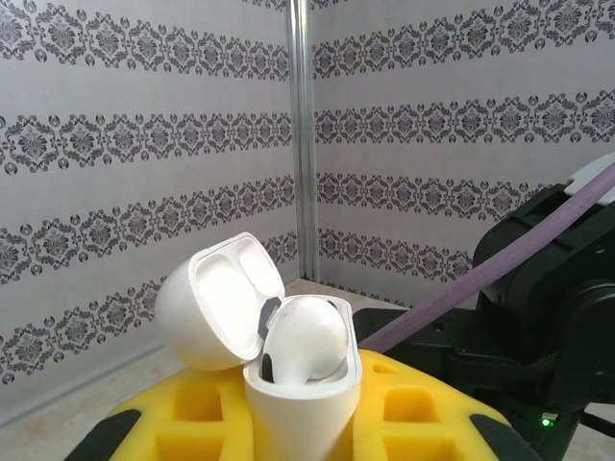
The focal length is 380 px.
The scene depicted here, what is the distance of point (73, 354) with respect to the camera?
54.8 cm

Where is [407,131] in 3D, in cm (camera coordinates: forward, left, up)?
(70.7, -20.0, 19.2)

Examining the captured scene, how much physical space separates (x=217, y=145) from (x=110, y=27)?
0.243 m

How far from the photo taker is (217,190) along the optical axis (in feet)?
2.338

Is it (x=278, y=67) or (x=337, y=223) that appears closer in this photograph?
(x=278, y=67)

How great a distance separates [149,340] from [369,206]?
1.622 feet

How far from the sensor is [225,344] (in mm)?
61

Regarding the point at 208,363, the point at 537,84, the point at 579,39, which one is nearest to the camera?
the point at 208,363

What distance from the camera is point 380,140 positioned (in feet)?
2.454

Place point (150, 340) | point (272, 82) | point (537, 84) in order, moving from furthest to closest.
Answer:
point (272, 82)
point (150, 340)
point (537, 84)

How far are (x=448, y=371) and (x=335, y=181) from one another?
67.8 cm

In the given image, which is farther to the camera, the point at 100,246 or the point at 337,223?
the point at 337,223

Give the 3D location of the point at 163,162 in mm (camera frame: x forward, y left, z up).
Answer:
(621, 226, 117)

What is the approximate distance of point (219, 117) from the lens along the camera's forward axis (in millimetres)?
692

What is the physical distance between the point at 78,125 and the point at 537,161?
680 millimetres

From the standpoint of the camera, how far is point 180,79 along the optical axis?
0.622m

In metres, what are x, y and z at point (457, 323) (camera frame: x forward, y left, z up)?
(0.211, -0.088, -0.050)

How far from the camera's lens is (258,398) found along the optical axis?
0.061 metres

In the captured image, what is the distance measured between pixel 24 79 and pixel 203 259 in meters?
0.545

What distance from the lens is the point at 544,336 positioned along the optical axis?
163 millimetres

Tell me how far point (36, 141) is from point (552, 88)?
0.718 m

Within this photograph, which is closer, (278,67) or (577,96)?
(577,96)

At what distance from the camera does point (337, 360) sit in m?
0.067
